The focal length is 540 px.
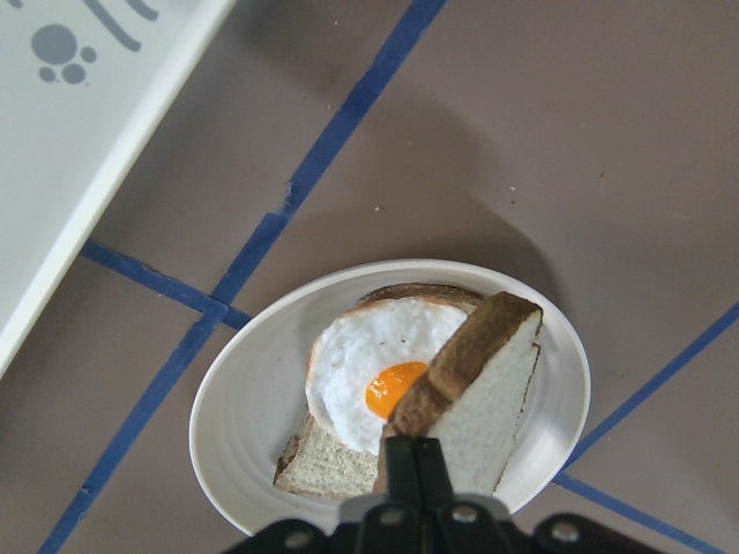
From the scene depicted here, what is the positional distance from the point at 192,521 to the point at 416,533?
25.5 cm

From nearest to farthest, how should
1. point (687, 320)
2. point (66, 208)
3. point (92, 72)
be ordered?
point (92, 72) < point (66, 208) < point (687, 320)

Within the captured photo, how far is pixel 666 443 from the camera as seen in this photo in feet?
1.126

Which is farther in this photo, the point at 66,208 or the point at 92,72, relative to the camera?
the point at 66,208

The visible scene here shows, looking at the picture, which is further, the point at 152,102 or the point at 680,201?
the point at 680,201

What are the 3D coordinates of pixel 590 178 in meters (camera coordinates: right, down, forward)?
(0.098, -0.044, 0.240)

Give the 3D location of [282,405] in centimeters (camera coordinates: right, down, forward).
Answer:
(-4.6, 6.6, 27.4)

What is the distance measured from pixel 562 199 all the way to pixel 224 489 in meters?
0.217

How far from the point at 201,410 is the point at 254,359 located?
3.2 cm

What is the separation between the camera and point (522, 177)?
0.770ft

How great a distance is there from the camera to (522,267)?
10.18 inches

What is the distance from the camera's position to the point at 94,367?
9.94 inches

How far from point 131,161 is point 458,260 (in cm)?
14.5

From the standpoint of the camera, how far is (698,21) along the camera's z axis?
0.211 meters

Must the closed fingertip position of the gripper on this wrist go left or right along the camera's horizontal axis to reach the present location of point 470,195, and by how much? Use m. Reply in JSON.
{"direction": "right", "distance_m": 0.031}

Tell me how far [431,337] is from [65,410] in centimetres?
18.2

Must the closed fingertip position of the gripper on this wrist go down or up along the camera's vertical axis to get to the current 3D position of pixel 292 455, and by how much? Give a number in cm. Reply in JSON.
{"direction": "down", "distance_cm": 3.4}

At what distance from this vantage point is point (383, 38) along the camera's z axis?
199 millimetres

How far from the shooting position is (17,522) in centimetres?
29.5

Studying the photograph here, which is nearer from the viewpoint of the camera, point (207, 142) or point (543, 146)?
point (207, 142)

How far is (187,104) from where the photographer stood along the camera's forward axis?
200 millimetres

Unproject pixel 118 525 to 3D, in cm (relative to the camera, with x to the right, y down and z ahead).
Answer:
(-14.6, 14.4, 30.8)

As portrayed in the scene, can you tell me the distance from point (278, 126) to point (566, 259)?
0.149m

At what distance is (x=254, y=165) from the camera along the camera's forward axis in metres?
0.215

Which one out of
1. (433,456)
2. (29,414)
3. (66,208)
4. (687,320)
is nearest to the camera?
(433,456)

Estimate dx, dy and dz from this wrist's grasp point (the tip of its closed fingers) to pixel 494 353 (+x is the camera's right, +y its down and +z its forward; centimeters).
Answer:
(2.8, -3.3, 1.2)

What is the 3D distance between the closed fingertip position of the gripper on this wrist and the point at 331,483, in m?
0.142
